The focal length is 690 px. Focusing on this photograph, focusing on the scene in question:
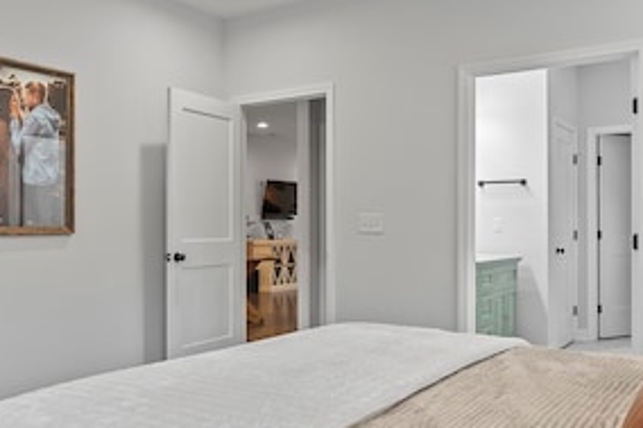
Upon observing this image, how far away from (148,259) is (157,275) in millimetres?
139

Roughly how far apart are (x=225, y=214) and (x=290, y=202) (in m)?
5.84

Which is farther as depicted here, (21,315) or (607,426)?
(21,315)

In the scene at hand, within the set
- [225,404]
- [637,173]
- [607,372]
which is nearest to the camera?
[225,404]

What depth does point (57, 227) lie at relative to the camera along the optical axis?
390 cm

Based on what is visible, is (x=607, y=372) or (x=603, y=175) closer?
(x=607, y=372)

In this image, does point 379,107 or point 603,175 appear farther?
point 603,175

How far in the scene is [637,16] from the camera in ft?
12.1

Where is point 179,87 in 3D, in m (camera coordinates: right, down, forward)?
(-1.01, -0.90, 4.78)

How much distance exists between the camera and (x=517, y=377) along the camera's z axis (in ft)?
6.85

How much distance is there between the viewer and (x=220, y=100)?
4.96 metres

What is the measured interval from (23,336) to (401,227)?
233cm

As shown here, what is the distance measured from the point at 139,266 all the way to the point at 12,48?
1.55m

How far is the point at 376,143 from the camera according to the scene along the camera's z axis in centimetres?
448

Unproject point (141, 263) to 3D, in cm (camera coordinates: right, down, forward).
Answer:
(-120, 33, 447)

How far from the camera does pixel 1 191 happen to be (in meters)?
3.63

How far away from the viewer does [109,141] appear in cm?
426

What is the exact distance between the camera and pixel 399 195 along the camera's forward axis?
438cm

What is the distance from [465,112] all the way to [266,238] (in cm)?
635

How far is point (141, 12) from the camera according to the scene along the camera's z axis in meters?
4.50

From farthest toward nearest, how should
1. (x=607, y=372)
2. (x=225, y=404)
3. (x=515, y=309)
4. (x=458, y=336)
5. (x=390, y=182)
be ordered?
(x=515, y=309) → (x=390, y=182) → (x=458, y=336) → (x=607, y=372) → (x=225, y=404)

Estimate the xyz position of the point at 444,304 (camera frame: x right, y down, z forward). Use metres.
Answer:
(0.73, 0.55, 4.21)

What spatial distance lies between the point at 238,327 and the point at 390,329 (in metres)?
2.52
